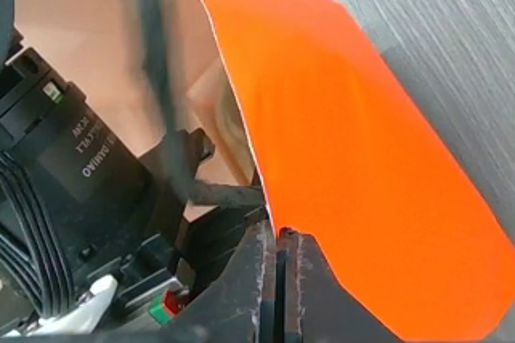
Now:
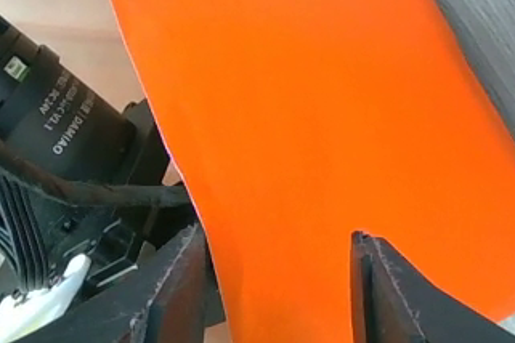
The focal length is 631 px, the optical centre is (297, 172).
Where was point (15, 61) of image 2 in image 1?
moved
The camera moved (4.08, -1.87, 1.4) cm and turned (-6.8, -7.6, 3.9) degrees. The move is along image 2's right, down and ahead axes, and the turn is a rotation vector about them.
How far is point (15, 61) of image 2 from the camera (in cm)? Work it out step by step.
Match in image 1: it moved, so can't triangulate
Estimated depth ≈ 17.8 cm
